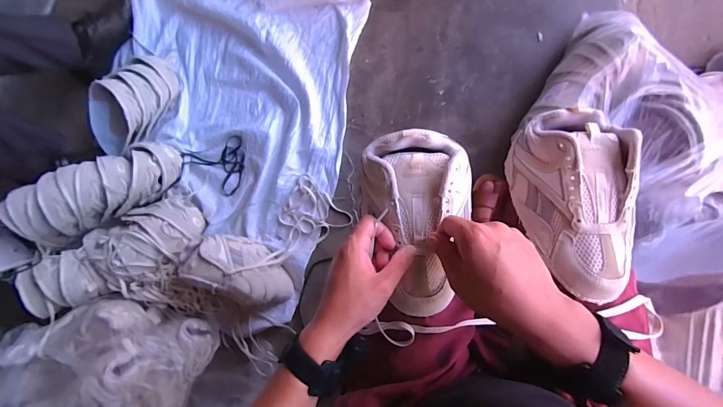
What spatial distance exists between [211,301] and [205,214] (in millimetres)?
231

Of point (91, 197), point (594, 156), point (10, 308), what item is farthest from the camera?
point (10, 308)

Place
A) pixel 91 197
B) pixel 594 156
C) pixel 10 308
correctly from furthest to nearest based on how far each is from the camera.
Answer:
pixel 10 308
pixel 91 197
pixel 594 156

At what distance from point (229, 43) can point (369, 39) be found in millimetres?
377

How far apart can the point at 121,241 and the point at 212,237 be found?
21.3 cm

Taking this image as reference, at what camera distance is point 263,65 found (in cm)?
87.3

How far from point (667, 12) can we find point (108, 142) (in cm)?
143.3

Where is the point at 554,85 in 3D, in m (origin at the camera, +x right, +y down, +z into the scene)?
(0.417, -0.255, 0.726)

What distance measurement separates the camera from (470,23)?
84.8 cm

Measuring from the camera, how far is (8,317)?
2.766 feet

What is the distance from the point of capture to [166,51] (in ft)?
2.957

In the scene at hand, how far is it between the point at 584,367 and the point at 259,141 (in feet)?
2.679

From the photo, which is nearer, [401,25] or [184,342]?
[184,342]

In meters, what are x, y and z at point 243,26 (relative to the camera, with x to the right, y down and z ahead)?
(-0.305, -0.457, 0.865)

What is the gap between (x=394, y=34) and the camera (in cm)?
86.7

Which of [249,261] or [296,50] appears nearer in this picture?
[249,261]

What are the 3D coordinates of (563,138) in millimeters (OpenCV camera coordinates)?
(213, -69, 354)

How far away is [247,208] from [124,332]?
0.371 metres

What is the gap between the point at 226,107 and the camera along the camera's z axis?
0.905 m

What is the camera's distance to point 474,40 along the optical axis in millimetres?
848

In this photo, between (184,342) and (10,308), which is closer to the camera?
(184,342)

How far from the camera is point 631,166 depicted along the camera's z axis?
0.345 metres

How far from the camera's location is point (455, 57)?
0.854 metres
